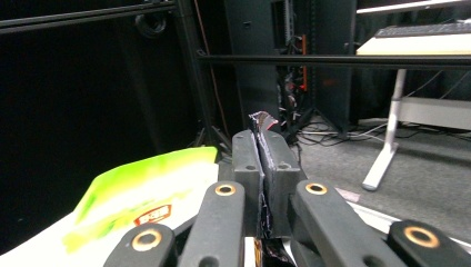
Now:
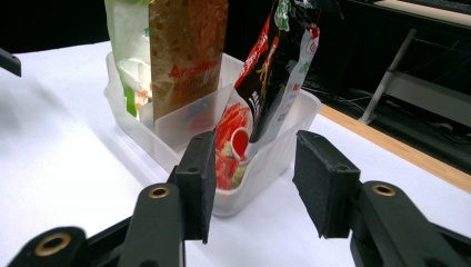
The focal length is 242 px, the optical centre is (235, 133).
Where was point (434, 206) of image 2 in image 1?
out of view
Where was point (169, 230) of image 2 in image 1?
on the gripper
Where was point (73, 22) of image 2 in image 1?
[74, 149]
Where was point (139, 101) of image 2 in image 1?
out of view
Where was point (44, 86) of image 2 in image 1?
out of view
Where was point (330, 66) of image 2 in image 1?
[332, 106]
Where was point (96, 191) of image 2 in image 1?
out of view
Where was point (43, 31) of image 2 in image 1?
[47, 168]
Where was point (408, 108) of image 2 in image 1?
[427, 125]
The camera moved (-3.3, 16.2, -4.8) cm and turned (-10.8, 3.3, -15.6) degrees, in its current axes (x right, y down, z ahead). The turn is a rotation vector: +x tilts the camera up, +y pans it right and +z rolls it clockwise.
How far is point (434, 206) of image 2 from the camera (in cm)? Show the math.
Same point in image 1: out of view, so can't triangulate
Depth ≈ 27.8 cm
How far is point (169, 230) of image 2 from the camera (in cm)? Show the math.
Same point in image 1: it moves with the camera, so can't triangulate
Depth ≈ 5.4 cm
